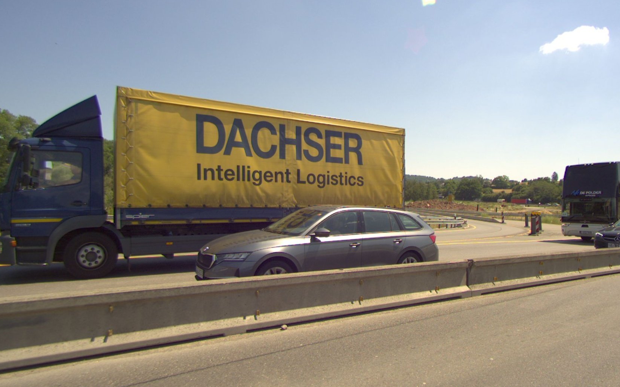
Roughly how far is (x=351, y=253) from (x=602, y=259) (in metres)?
7.00

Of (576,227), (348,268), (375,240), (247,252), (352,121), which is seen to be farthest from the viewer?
(576,227)

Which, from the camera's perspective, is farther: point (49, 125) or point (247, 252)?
point (49, 125)

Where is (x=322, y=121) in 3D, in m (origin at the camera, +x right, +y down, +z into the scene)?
(0.33, -1.77, 9.47)

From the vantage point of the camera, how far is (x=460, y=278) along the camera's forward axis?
6038 millimetres

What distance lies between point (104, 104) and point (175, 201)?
2.17 meters

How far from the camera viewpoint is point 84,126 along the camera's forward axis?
7.25 metres

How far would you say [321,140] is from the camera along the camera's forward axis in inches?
371

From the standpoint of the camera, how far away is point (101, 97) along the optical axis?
7.23 metres

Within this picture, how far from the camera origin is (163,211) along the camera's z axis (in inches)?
301

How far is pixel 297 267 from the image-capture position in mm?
5632

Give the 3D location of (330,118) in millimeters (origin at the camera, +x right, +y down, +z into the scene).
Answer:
(529, -1868, 9571)

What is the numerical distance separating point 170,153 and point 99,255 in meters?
2.31

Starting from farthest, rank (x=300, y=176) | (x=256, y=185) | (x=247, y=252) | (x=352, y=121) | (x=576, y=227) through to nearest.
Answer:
(x=576, y=227) > (x=352, y=121) > (x=300, y=176) > (x=256, y=185) > (x=247, y=252)

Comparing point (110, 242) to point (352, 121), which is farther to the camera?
point (352, 121)

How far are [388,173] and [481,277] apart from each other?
4.60 meters

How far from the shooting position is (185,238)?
315 inches

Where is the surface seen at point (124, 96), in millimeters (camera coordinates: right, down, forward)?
(-3650, -1834, 7525)

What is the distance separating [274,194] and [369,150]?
3.08 m

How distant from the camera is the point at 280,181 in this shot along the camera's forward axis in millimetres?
8845

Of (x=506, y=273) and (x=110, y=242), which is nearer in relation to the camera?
(x=506, y=273)

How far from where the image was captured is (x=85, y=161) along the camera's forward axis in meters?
7.49

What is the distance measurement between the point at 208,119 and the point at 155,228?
8.27 ft
